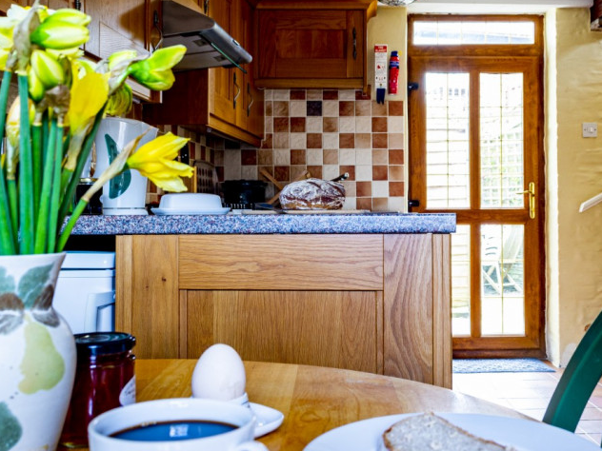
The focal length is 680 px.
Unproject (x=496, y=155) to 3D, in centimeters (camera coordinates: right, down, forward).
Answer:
(140, -50, 477)

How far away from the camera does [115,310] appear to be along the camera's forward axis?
1.84 m

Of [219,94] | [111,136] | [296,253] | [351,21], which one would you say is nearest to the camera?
[296,253]

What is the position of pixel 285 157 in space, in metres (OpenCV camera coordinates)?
(-0.10, -0.46, 4.60)

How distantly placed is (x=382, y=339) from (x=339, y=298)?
0.15 meters

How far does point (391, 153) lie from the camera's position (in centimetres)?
455

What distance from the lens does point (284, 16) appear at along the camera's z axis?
13.8 feet

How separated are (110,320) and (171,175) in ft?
4.37

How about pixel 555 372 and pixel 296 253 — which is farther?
pixel 555 372

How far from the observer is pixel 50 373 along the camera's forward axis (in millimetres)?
549

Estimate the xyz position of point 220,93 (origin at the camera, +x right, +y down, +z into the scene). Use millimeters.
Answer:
(-409, -678, 3527)

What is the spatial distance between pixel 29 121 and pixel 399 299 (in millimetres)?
1264

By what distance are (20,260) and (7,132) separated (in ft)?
0.45

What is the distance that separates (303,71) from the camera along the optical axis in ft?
13.9

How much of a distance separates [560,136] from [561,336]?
53.2 inches

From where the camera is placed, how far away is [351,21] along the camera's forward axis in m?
4.17

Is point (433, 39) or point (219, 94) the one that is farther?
point (433, 39)

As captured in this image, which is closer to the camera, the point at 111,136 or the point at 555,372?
the point at 111,136

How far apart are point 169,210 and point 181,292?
0.51 metres

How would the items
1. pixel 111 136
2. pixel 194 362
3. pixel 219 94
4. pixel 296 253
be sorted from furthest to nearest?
pixel 219 94 > pixel 111 136 > pixel 296 253 > pixel 194 362

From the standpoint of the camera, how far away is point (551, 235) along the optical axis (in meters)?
4.60

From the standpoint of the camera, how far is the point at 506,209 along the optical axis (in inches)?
188

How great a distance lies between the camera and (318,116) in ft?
15.0
